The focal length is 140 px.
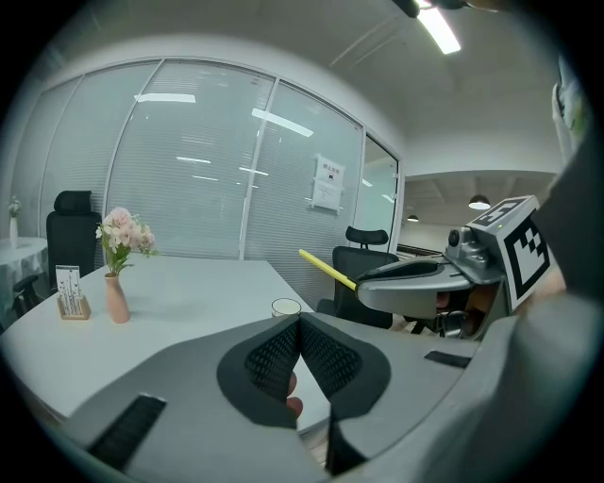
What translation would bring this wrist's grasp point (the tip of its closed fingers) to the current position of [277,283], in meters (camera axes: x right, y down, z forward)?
(-0.136, 0.165, 0.603)

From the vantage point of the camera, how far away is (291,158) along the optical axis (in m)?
1.092

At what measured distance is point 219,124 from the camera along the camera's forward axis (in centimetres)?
78.3

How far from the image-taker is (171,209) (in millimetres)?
750

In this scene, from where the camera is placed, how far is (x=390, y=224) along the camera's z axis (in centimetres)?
201.0

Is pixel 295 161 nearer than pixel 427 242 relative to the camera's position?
Yes

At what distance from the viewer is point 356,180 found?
146.2 cm

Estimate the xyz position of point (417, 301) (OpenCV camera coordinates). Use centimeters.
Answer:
(9.6, 5.1, 9.5)

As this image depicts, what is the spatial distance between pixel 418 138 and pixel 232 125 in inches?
113.53

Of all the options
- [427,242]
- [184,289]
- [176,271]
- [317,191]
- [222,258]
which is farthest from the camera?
[427,242]

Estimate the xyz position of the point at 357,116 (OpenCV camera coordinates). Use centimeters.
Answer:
(67.4, -154.8, 136.3)

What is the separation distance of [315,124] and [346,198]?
2.634ft

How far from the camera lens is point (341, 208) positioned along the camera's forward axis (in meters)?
1.416

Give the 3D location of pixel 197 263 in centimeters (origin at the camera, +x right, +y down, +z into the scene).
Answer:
(-65.0, 13.9, 76.2)

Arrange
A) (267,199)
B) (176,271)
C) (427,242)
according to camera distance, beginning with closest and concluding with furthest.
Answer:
(176,271) → (267,199) → (427,242)

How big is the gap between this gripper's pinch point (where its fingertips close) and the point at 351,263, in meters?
0.982

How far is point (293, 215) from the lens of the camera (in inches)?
46.55

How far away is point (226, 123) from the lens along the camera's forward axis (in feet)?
2.646

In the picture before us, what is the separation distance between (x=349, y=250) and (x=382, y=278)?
968mm

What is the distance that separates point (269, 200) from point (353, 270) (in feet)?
2.723

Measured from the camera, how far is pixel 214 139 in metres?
0.796

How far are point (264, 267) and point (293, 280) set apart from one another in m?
0.422

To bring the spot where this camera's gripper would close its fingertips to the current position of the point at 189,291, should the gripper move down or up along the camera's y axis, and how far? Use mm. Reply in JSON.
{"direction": "down", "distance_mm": 147}

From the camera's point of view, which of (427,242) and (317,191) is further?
(427,242)

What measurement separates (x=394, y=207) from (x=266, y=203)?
1977mm

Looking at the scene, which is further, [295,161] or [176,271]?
[295,161]

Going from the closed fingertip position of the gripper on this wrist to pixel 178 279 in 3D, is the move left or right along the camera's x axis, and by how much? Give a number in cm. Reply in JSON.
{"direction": "left", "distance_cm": 57.7}
